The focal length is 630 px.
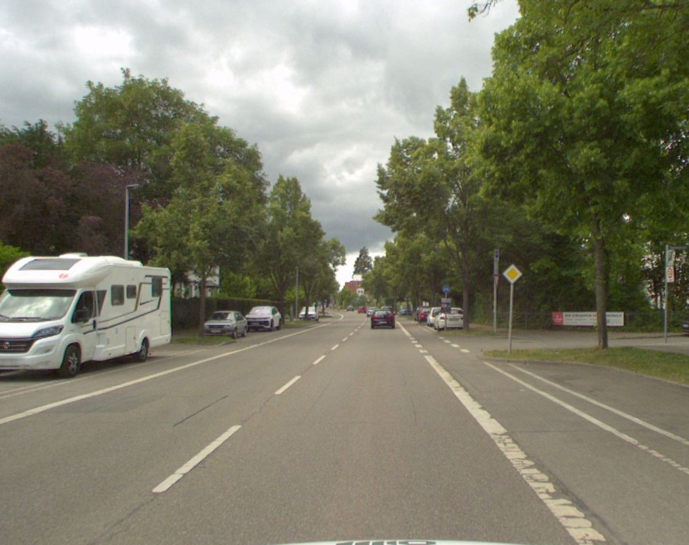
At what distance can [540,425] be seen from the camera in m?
7.80

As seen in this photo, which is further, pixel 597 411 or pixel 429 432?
pixel 597 411

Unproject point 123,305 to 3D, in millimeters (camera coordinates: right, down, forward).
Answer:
(-5840, 890, 17055)

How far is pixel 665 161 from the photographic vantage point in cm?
1683

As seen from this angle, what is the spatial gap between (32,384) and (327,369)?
6.47 metres

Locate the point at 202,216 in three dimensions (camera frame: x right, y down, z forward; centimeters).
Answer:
(-606, -234, 2779)

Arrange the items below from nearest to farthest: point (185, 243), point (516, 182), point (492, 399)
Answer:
point (492, 399) < point (516, 182) < point (185, 243)

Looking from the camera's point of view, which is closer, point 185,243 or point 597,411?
point 597,411

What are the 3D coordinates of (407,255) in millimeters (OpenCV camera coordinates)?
(5350, -1355, 52551)

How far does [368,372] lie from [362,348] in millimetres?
9151

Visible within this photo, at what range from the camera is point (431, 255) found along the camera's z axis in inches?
2053

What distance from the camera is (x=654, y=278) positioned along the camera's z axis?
109ft

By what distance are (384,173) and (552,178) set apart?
1634 centimetres

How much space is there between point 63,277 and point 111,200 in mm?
16480

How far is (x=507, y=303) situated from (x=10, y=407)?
35.8m

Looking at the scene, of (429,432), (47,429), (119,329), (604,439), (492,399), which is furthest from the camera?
(119,329)

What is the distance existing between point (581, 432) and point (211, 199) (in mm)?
23322

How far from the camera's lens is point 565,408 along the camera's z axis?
352 inches

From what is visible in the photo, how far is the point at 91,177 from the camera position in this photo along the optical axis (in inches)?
1213

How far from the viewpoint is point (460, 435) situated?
290 inches

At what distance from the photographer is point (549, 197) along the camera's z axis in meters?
21.6

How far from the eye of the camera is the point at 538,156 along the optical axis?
16.2 meters

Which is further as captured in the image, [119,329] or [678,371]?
[119,329]
